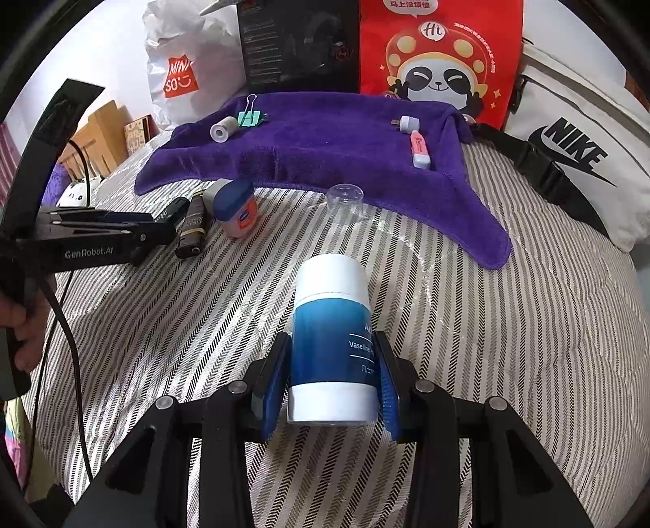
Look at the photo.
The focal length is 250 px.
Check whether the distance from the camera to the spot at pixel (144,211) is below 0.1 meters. No.
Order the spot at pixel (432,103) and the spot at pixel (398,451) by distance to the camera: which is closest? The spot at pixel (398,451).
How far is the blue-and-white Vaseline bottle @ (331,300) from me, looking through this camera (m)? About 0.100 meters.
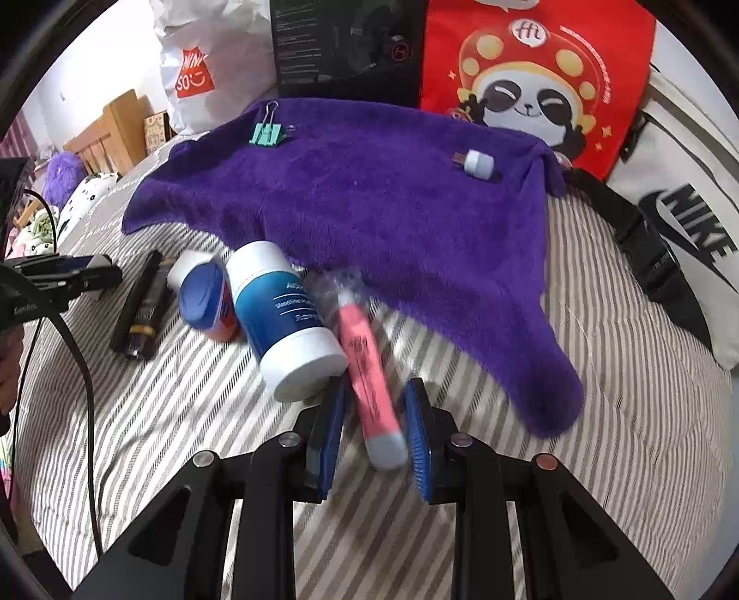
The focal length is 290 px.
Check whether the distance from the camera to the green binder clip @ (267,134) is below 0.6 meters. Yes.
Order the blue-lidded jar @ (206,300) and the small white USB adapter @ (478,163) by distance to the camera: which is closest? The blue-lidded jar.
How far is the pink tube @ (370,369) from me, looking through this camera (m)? About 0.121 meters.
